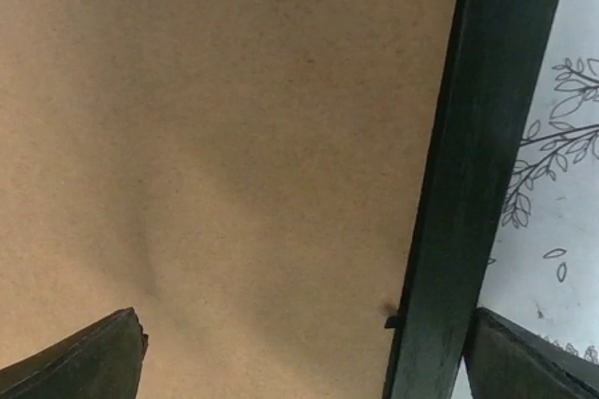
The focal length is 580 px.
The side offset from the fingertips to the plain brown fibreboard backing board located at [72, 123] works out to 6 cm to the left.
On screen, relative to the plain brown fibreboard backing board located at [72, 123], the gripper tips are lower.
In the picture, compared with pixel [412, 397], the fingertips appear higher.
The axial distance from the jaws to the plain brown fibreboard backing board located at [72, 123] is 4 cm.
